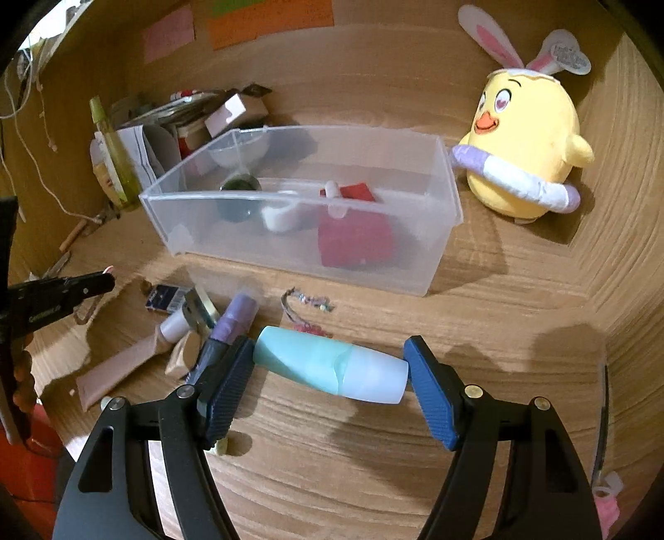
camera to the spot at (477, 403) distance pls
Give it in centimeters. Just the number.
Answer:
6.4
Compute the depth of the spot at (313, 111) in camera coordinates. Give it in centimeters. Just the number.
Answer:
33.4
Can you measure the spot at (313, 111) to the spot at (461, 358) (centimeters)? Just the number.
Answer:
37.5
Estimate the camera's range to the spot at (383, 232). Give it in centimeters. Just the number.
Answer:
14.6
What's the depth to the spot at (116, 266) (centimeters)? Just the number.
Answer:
23.9
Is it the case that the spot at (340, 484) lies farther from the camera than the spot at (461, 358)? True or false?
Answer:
False.
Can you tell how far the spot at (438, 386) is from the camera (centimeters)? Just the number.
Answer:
7.6
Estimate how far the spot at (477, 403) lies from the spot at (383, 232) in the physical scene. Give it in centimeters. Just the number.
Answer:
10.6
